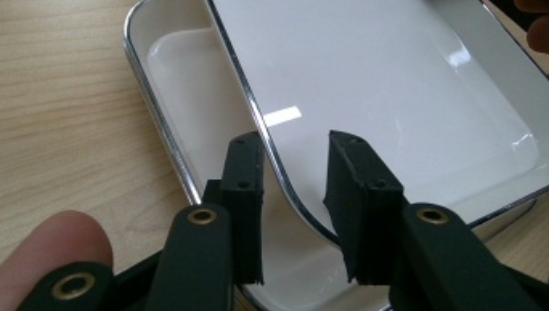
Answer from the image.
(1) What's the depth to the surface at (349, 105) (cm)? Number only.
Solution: 16.2
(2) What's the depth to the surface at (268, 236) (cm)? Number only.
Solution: 11.7
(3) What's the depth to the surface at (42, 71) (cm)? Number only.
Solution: 14.1
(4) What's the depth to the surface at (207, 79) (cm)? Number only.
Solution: 16.0
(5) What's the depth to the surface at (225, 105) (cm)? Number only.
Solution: 15.6
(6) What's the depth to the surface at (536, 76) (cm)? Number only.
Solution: 18.5
